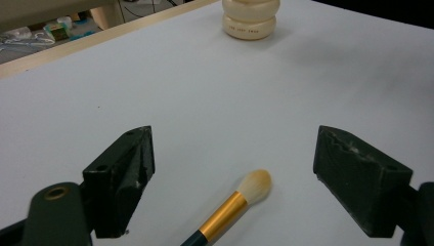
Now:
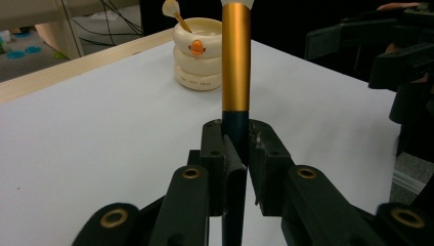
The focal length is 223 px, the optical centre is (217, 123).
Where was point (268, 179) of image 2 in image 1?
on the gripper
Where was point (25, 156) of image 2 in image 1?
[99, 86]
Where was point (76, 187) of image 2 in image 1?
[141, 109]
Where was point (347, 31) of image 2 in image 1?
moved
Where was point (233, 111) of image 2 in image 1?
moved
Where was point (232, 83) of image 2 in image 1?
moved
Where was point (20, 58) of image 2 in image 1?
hidden
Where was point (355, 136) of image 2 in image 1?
[418, 80]
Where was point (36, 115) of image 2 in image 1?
[105, 58]
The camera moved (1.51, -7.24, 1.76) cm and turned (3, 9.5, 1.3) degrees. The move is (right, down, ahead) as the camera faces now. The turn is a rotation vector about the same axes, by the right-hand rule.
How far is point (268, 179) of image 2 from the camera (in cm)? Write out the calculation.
Same point in image 1: it moves with the camera, so can't triangulate
Depth by eye ≈ 7.2 cm
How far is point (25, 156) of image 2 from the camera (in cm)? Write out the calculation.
Same point in image 1: (99, 86)
Lens distortion: small
With the camera's turn undone = (99, 86) rotated by (-3, -9.5, -1.3) degrees = (47, 98)
Shift in y = 98 − 156 = -58 px
Pixels from centre = 98 − 123 = -25 px
Depth = (focal length × move down − pixels from centre × move ahead) / shift = (223 × (-7.24) − (-25) × 1.76) / (-58) = (-1614.52 − (-44)) / (-58) = -1570.52 / (-58) = 27.1 cm
